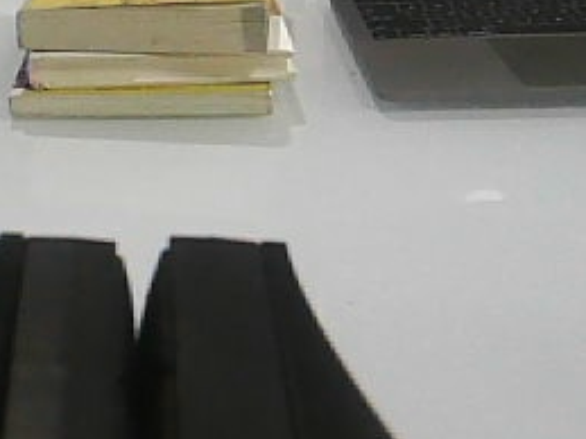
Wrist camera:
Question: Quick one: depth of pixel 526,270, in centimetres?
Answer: 50.7 centimetres

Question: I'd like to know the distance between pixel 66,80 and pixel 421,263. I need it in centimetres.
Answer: 24.3 centimetres

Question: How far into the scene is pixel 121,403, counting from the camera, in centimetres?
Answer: 9.0 centimetres

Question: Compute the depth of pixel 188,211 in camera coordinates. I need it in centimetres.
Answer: 54.3 centimetres

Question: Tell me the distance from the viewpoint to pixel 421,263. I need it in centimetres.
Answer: 50.8 centimetres

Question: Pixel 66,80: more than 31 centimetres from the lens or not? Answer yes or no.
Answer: Yes

